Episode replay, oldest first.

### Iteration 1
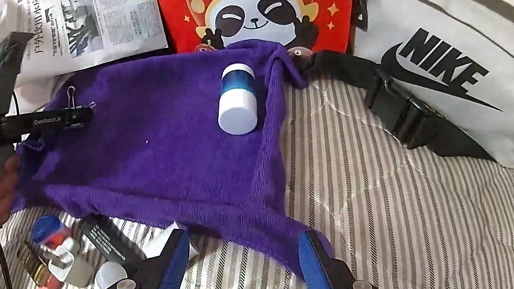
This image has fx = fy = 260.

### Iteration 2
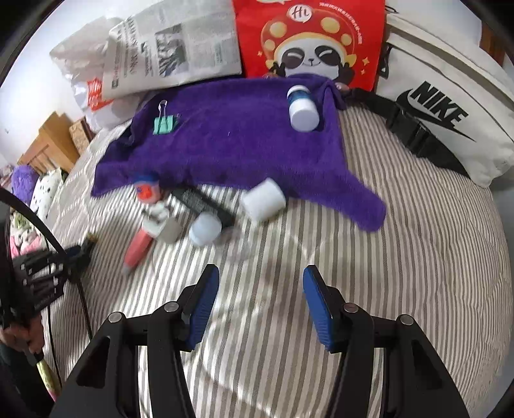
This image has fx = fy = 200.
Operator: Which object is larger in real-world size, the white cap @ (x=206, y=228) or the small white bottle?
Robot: The small white bottle.
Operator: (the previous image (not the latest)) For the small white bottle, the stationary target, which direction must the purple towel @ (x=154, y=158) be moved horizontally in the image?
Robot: Right.
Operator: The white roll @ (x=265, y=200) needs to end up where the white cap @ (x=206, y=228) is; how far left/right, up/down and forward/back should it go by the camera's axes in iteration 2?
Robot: Left: 48 mm, then down: 22 mm, then back: 3 mm.
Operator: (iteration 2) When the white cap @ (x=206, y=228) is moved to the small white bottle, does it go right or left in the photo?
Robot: Right.
